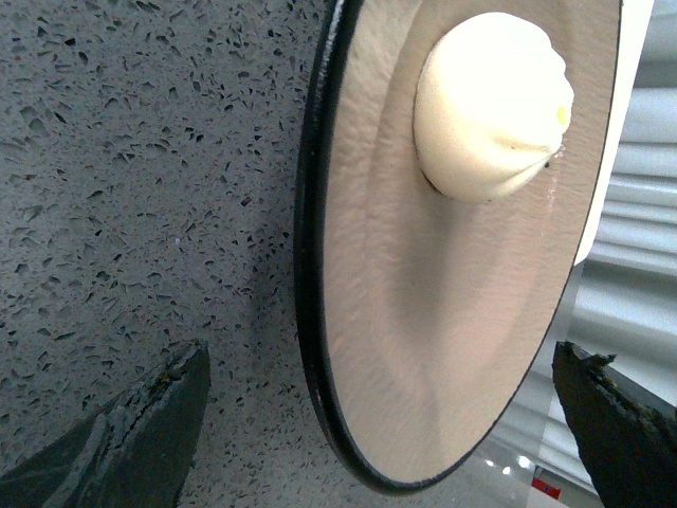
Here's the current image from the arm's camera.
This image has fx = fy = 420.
Could you estimate how far point x=35, y=32 is from the camera? A rough figure will do. Tell me briefly.
From the viewpoint of this photo, point x=35, y=32 is 8cm away.
Between point x=571, y=264 and point x=297, y=131, which is further from where the shot was taken? Tell me briefly.
As for point x=297, y=131 and point x=571, y=264, the farther away is point x=571, y=264.
Who is nearer to the camera, point x=73, y=61 or point x=395, y=363? Tell me briefly.
Depth-wise, of point x=73, y=61 and point x=395, y=363, the nearer is point x=73, y=61.
distance from camera to point x=406, y=180? A rough figure will do. Tell me briefly.
In this image, the depth of point x=406, y=180 is roughly 14cm.
Can you estimate how far point x=268, y=421 is from point x=35, y=32? A rough figure will do. Tell me briefly.
A straight line from point x=35, y=32 to point x=268, y=421 would be 12cm long.
